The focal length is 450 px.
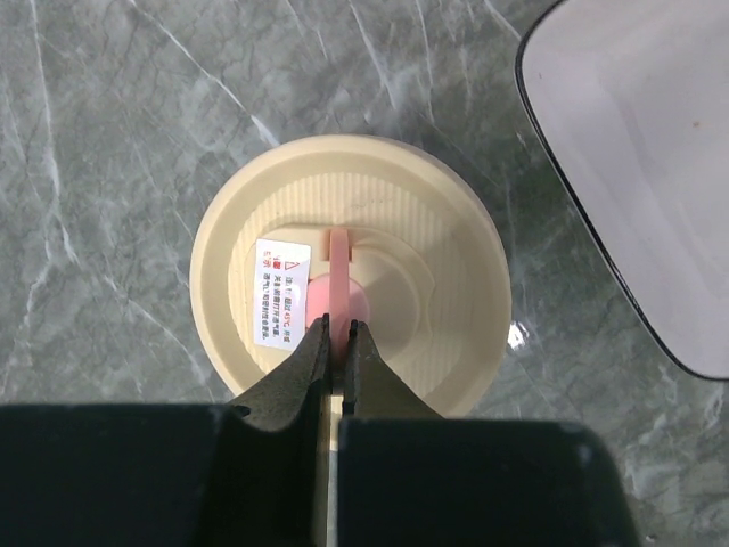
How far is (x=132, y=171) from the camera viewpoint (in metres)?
0.235

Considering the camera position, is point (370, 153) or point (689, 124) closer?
point (370, 153)

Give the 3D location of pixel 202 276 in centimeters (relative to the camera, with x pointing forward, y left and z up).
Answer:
(16.1, 5.8, 0.0)

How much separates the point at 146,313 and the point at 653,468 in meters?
0.277

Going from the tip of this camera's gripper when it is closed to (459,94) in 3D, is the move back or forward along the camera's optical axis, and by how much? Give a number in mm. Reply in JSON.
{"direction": "forward", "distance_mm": 40}

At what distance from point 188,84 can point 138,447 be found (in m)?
0.224

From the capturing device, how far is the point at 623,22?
152 mm

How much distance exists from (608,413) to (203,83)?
0.819 ft

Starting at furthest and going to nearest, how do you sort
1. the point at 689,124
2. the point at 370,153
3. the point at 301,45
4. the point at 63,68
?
1. the point at 63,68
2. the point at 301,45
3. the point at 689,124
4. the point at 370,153

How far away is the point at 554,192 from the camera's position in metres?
0.190

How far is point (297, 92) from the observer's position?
20.5 centimetres

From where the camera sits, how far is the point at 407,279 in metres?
0.146

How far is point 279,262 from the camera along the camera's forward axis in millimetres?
154

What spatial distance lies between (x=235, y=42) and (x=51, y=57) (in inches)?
4.15

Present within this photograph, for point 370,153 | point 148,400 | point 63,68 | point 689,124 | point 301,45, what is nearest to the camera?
point 370,153

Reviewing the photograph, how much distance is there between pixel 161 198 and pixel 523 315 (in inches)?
7.61

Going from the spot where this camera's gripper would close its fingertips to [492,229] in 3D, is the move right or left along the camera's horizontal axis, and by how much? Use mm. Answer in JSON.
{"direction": "right", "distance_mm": 45}

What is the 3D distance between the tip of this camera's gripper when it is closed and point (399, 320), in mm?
18

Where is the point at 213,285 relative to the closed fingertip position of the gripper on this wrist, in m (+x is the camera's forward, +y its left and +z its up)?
(0.014, 0.049, 0.014)

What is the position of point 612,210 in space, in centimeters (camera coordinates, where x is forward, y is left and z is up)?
(16.2, -9.1, 2.4)

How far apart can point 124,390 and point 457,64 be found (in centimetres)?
26.2

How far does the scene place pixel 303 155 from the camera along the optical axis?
14.1 centimetres

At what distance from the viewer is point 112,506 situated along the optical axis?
0.029 m

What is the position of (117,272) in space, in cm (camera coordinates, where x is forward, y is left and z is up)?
(25.4, 14.1, 0.2)

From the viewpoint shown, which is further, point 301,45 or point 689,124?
point 301,45

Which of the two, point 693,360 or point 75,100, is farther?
point 75,100

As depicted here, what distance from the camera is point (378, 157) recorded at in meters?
0.136
